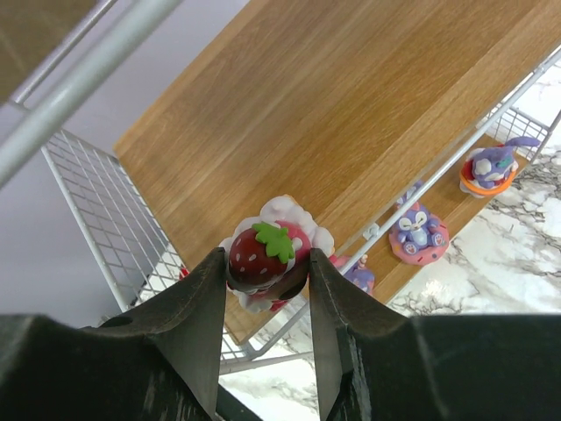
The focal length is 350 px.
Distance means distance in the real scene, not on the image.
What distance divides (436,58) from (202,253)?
17.6cm

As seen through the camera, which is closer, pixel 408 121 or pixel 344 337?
pixel 344 337

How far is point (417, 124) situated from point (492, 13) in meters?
0.075

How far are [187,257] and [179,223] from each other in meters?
0.025

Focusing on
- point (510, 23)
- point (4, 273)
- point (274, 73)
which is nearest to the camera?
point (510, 23)

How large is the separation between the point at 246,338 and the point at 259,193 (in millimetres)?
83

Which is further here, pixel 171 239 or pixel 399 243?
pixel 399 243

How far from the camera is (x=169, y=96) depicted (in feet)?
0.870

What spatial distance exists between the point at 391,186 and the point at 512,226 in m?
0.277

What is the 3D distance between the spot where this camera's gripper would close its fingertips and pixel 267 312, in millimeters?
49

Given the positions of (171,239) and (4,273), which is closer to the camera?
(171,239)

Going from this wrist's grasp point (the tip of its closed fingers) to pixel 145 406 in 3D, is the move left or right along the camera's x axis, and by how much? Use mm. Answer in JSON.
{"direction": "left", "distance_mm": 19}

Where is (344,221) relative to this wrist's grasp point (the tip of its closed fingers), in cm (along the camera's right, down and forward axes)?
(3.9, -1.5, 3.5)

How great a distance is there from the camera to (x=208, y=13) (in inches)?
18.78

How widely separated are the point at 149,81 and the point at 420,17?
353mm

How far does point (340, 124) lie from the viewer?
7.93 inches

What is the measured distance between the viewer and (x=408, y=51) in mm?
198

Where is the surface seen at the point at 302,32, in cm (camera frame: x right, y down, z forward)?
(1.4, -12.3, 23.3)

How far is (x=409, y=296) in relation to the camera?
391mm

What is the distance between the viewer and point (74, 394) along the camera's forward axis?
0.043 meters

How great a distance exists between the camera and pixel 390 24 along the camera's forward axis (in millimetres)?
208

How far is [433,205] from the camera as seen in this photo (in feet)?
1.309

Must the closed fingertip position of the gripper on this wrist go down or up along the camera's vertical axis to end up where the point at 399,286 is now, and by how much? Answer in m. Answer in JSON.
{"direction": "down", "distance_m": 0.064}

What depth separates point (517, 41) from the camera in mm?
177

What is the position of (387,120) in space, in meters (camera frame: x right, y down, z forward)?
(0.058, -0.051, 0.191)

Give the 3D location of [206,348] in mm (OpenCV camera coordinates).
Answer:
(-22, 40, 100)

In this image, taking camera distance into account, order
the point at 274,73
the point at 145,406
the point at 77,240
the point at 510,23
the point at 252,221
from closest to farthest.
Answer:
the point at 145,406 < the point at 252,221 < the point at 510,23 < the point at 274,73 < the point at 77,240
